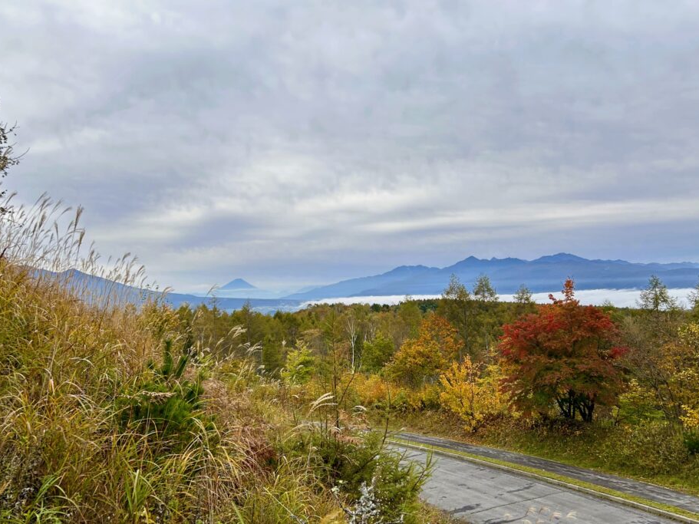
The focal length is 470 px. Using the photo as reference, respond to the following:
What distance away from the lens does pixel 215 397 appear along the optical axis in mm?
5162

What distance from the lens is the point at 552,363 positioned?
16.0 metres

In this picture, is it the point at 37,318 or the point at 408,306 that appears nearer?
the point at 37,318

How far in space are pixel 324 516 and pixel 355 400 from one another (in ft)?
9.25

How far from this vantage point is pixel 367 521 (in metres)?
4.91

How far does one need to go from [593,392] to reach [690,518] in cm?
557

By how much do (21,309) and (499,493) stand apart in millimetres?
11211

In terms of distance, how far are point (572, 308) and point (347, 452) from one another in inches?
512

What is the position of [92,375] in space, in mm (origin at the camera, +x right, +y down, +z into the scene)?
(-2423, 1072, 4333)

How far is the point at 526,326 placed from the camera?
663 inches

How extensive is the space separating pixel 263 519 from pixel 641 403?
20.2 m

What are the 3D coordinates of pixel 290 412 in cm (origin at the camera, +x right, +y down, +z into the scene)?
(-85, 217, 668)

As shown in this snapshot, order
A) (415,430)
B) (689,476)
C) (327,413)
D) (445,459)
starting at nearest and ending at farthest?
(327,413) → (689,476) → (445,459) → (415,430)

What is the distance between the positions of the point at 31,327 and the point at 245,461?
8.34 ft

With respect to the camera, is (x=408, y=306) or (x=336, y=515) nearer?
(x=336, y=515)

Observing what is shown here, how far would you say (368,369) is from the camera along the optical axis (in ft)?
122

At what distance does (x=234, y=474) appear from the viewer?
14.0ft

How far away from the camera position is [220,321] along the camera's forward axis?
4041 centimetres

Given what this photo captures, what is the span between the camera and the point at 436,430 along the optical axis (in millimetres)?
22236

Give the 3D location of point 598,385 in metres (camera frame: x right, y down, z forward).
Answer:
(8.28, 4.11, 15.65)

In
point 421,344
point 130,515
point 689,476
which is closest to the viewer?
point 130,515

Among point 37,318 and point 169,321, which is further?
point 169,321

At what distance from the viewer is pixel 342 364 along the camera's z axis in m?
6.77
